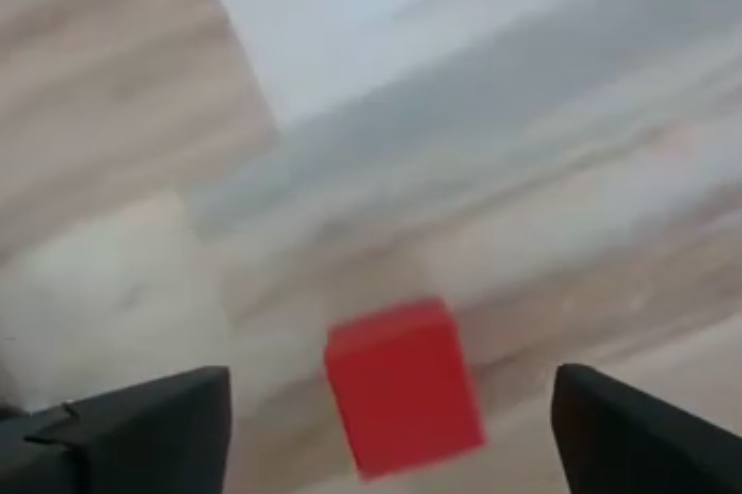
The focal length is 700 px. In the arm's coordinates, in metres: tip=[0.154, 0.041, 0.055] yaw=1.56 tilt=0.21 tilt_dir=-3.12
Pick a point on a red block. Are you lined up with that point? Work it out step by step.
Red block: at (396, 364)
Where the gripper would land: (376, 331)
Offset right in the image: about 0.005 m
Offset up in the image: about -0.007 m
Image right, in the arm's axes = (cos(yaw), sin(yaw)) = (cos(1.56), sin(1.56)) = (0.011, 1.000)
Image up, in the arm's axes = (-sin(yaw), cos(yaw)) = (-1.000, 0.011)
Move = offset right * image right + offset up * image up = 0.005 * (0.011, 1.000) + (-0.007) * (-1.000, 0.011) = (0.007, 0.005) m
Target = tip + move = (0.154, 0.041) + (0.007, 0.005) = (0.161, 0.046) m
Length of the move = sqrt(0.007^2 + 0.005^2) = 0.009 m
Lined up (within 0.02 m)? 0.009 < 0.02, so yes
